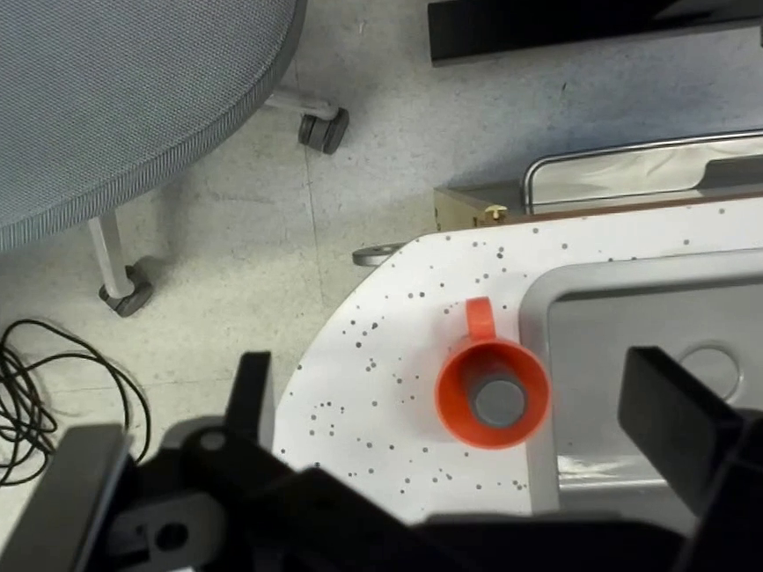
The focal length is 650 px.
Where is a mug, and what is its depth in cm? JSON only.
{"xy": [454, 405], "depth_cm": 32.4}
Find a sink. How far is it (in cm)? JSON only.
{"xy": [610, 362], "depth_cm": 41.5}
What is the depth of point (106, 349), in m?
0.98
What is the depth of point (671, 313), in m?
0.41
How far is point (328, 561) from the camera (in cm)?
8.0
